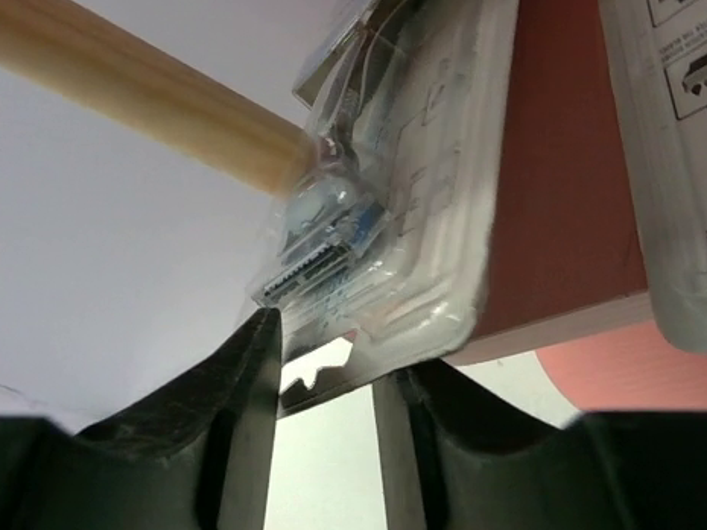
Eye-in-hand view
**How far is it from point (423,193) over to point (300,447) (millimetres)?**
432 mm

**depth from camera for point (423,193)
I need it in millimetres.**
134 mm

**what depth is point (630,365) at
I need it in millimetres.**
296 mm

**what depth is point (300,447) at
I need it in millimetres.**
525 mm

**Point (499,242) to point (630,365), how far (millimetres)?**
174 mm

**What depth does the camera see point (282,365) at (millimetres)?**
142 mm

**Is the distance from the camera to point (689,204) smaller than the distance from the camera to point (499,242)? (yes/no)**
Yes

